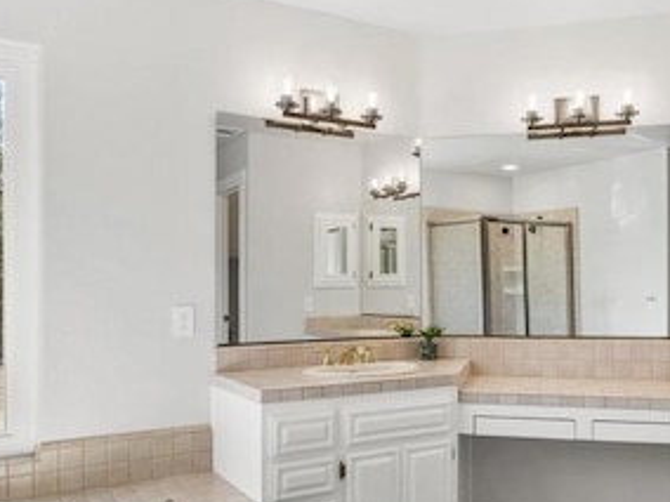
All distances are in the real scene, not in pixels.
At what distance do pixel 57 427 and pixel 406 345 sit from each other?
1.65 meters

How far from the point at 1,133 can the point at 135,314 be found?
87 centimetres

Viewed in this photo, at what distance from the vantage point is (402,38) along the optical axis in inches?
138

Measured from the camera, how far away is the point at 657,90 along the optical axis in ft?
10.6

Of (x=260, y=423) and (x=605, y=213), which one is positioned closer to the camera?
(x=260, y=423)

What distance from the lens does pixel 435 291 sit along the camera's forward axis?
3.41 m

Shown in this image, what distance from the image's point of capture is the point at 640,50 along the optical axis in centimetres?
327

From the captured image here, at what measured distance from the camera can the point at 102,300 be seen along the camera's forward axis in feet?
9.05

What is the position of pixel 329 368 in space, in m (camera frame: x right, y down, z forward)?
(-0.02, 0.54, 2.99)

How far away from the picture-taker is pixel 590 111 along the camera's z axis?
3285mm

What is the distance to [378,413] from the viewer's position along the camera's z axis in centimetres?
266

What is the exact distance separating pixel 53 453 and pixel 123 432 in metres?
0.27

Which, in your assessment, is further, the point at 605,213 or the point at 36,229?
the point at 605,213

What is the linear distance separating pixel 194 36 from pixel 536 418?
2.23 m

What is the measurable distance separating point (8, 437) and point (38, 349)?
0.35m

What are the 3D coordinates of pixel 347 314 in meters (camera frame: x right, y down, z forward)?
(0.07, 0.33, 3.29)

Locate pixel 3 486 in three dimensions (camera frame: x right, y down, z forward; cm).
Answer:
(-122, 88, 250)

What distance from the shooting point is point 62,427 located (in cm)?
266

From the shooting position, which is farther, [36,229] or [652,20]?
[652,20]

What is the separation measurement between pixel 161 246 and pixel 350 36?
4.61 feet

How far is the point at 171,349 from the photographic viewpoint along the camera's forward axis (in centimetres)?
287
